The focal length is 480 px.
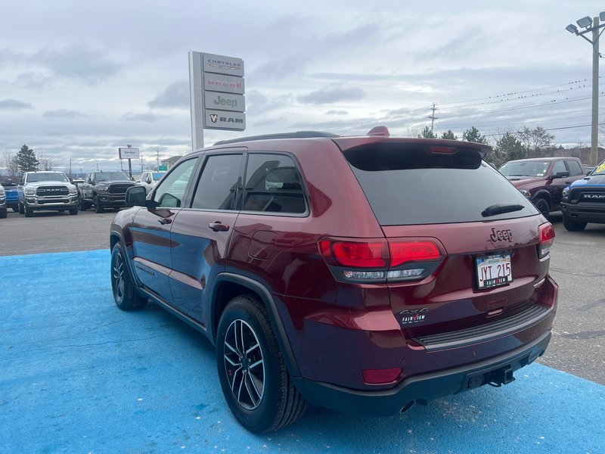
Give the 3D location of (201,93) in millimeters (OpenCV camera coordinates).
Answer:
(-4015, -5309, 19000)

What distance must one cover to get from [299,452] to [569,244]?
8681mm

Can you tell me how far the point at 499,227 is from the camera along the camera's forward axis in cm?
267

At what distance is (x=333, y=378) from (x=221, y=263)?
3.62 ft

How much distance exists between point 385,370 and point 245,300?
993mm

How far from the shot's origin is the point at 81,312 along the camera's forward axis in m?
5.40

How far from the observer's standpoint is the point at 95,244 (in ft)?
35.0

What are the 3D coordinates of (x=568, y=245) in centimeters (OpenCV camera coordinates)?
(524, 37, 942)

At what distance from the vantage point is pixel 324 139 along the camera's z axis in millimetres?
2729

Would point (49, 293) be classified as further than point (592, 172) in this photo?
No

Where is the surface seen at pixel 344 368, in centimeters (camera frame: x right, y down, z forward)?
(20, 68, 232)

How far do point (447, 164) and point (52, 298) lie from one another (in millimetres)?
5269

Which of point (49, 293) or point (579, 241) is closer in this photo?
point (49, 293)

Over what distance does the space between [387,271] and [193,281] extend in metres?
1.82

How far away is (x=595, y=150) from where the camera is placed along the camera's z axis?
22.6 meters

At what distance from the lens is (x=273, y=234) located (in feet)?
8.75

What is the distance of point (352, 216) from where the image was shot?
2.36 m

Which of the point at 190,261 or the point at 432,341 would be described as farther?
the point at 190,261

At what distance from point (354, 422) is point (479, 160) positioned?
1.89 m

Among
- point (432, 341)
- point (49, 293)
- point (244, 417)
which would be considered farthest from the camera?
point (49, 293)

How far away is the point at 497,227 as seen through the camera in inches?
104

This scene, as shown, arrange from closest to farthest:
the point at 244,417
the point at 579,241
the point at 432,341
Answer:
the point at 432,341 < the point at 244,417 < the point at 579,241

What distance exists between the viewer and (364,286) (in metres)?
2.25
